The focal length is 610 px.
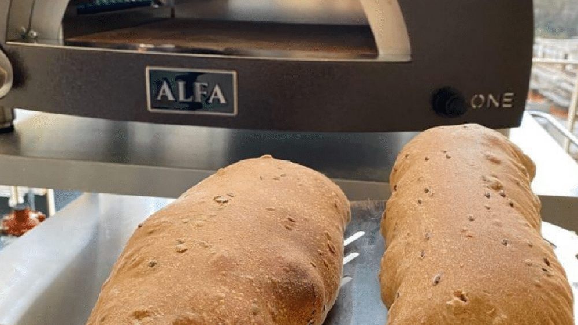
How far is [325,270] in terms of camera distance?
1.74 ft

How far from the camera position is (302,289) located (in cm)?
47

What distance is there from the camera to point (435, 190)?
0.56 meters

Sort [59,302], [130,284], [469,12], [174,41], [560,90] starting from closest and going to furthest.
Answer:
1. [130,284]
2. [59,302]
3. [469,12]
4. [174,41]
5. [560,90]

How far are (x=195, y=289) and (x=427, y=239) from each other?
196 mm

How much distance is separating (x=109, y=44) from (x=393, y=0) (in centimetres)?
45

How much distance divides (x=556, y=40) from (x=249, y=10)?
1.19m

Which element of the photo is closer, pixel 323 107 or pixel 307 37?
pixel 323 107

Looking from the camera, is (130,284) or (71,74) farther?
(71,74)

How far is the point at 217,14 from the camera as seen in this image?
1.24 meters

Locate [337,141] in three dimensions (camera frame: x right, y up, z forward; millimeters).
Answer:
(86, 38, 1071)

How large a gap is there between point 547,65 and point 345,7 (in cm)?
114

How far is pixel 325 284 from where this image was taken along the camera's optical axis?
52 cm

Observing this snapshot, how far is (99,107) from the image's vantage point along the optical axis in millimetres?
939

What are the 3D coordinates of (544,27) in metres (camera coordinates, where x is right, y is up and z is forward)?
(0.76, 0.40, 1.82)

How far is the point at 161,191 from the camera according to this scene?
3.16 feet

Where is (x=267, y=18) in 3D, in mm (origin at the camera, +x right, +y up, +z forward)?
(-43, 287, 1203)

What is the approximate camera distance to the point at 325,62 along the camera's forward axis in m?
0.87

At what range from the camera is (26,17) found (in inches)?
38.2

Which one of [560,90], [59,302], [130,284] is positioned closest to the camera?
[130,284]

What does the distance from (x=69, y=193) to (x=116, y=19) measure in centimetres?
78

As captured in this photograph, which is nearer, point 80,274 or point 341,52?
point 80,274

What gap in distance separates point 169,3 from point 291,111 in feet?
1.68
